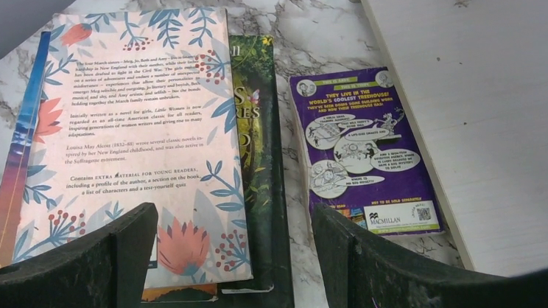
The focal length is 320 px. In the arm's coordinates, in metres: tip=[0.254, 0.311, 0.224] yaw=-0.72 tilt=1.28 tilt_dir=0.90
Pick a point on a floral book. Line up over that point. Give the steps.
Floral book: pixel (135, 141)
Where the gripper would land: (246, 227)
Error right in the image ≈ -0.067 m
Error up in the image ≈ 0.054 m
Image right, in the arm's axes = (cos(yaw), sin(yaw)) = (cos(-0.72), sin(-0.72)) = (0.752, -0.659)
Image up, in the arm's axes = (-sin(yaw), cos(yaw)) = (0.659, 0.752)
Move = error right × image right + error up × image up = -0.067 × (0.752, -0.659) + 0.054 × (0.659, 0.752) = (-0.015, 0.085) m
New position = tip + move = (0.254, 0.311) + (-0.015, 0.085) = (0.239, 0.396) m
Length of the move = √((-0.015)² + 0.085²) = 0.086 m
Already lined up (within 0.02 m)? 0.086 ≥ 0.02, so no
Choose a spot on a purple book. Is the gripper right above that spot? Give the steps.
Purple book: pixel (364, 170)
Where the gripper would land: (246, 227)
Error right in the image ≈ 0.103 m
Error up in the image ≈ 0.086 m
Image right, in the arm's axes = (cos(yaw), sin(yaw)) = (cos(-0.72), sin(-0.72)) = (0.752, -0.659)
Image up, in the arm's axes = (-sin(yaw), cos(yaw)) = (0.659, 0.752)
Move = error right × image right + error up × image up = 0.103 × (0.752, -0.659) + 0.086 × (0.659, 0.752) = (0.134, -0.003) m
New position = tip + move = (0.254, 0.311) + (0.134, -0.003) = (0.388, 0.308) m
Length of the move = √(0.134² + (-0.003)²) = 0.134 m
Lined up (within 0.02 m)? 0.134 ≥ 0.02, so no
